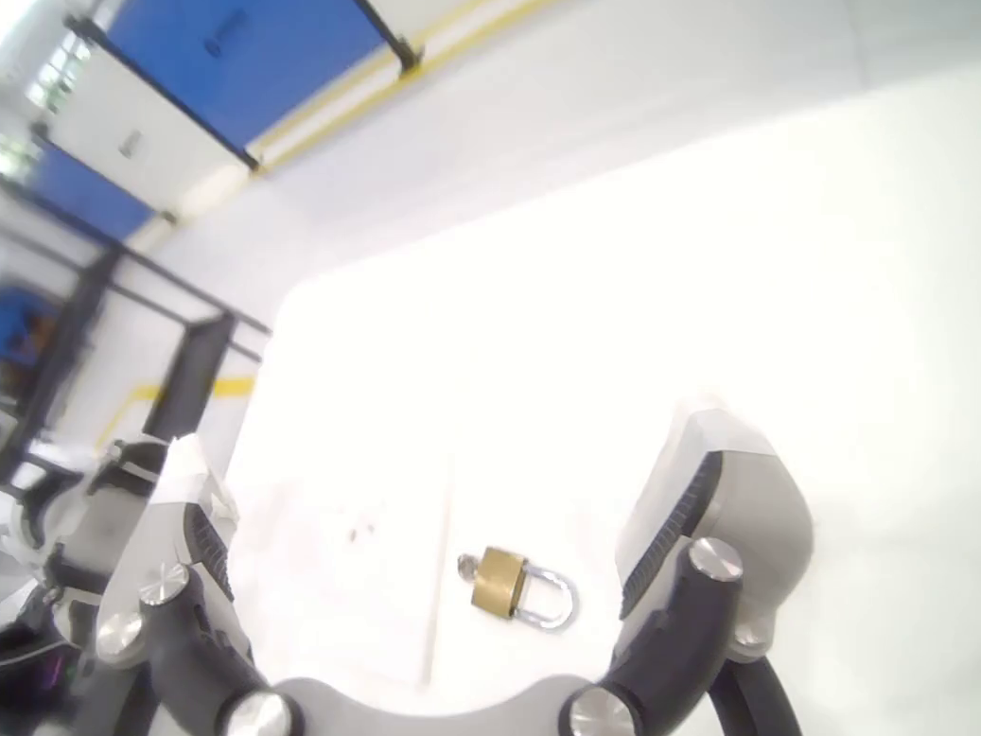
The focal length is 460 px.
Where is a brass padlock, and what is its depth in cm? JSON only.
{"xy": [499, 574], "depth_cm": 32.2}
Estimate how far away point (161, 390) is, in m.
1.432
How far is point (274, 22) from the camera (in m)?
2.126
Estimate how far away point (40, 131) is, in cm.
303.4
